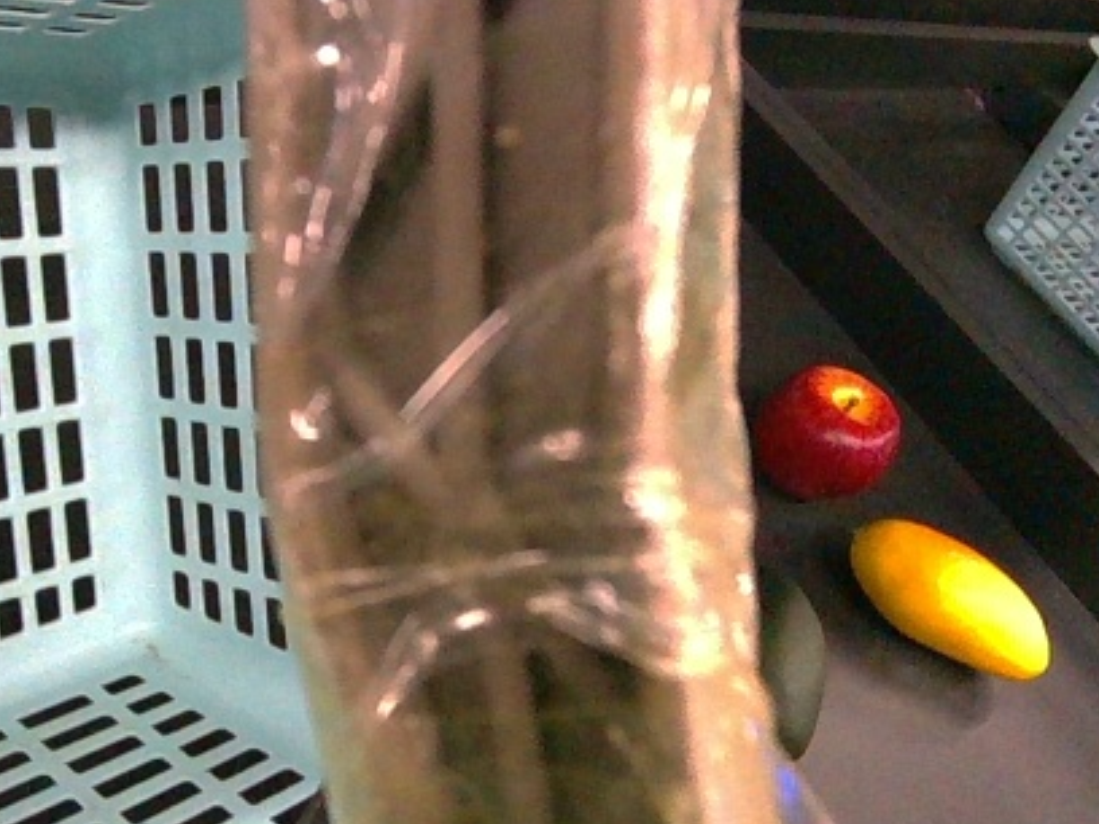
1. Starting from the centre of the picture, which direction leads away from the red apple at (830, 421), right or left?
left
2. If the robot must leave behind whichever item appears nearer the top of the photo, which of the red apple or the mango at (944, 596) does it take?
the mango
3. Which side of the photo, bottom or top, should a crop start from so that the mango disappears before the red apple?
bottom
